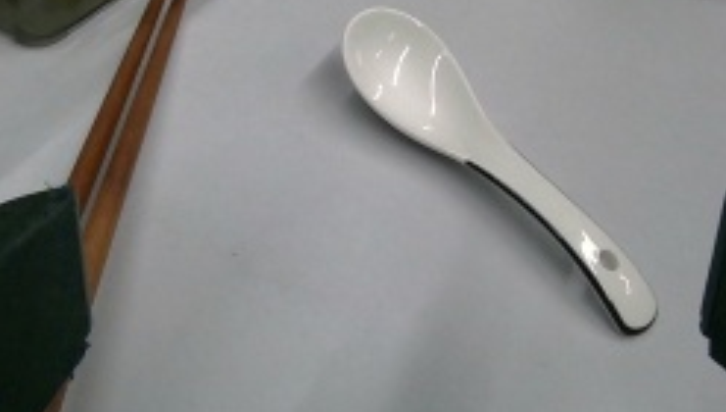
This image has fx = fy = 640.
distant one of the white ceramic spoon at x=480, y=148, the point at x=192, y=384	white ceramic spoon at x=480, y=148
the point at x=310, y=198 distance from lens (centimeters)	19.8
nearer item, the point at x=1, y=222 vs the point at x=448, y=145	point at x=1, y=222
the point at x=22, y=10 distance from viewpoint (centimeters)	20.9
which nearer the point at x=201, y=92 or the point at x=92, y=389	point at x=92, y=389
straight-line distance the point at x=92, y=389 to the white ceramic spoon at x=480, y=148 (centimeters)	13.1
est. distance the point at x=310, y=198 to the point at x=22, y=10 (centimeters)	11.9
